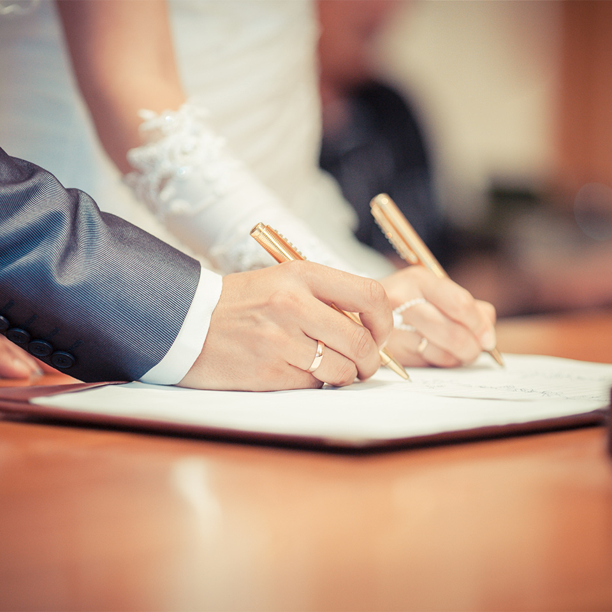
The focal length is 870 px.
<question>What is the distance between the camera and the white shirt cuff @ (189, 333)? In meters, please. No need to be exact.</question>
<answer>0.43</answer>
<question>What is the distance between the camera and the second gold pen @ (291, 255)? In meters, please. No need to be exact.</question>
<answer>0.46</answer>
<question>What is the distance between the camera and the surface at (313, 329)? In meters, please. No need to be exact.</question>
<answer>0.42</answer>
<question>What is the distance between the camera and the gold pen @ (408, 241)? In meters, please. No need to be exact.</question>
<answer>0.56</answer>
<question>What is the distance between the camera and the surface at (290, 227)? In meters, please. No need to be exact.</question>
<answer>0.65</answer>
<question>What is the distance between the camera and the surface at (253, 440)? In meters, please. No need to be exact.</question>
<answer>0.36</answer>
